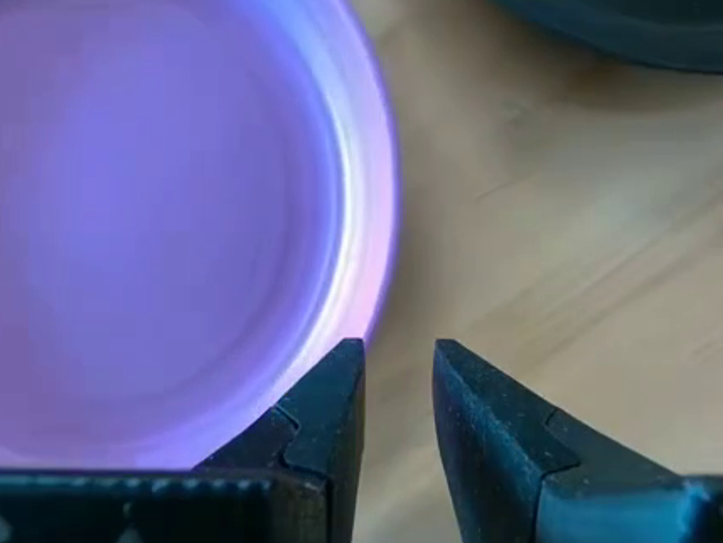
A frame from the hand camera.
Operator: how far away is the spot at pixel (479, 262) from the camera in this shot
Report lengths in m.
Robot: 0.170 m.
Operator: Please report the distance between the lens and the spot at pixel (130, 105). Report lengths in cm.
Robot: 17.0 cm.
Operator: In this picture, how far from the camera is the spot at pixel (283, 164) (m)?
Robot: 0.170 m.
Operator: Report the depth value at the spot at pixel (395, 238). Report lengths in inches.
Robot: 6.5 in.
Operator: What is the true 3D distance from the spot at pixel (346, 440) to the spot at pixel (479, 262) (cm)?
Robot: 11.0 cm.
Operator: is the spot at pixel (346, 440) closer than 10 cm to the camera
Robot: Yep.
